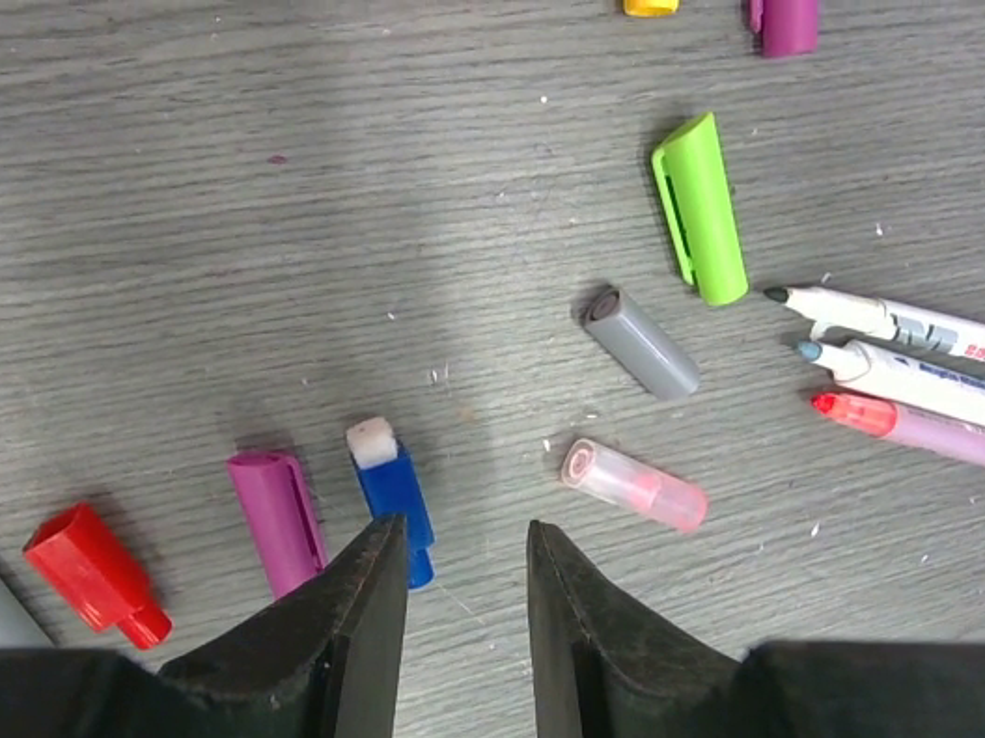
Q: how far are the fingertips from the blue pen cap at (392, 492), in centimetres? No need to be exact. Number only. 2
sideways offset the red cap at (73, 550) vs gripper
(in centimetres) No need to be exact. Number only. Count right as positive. -8
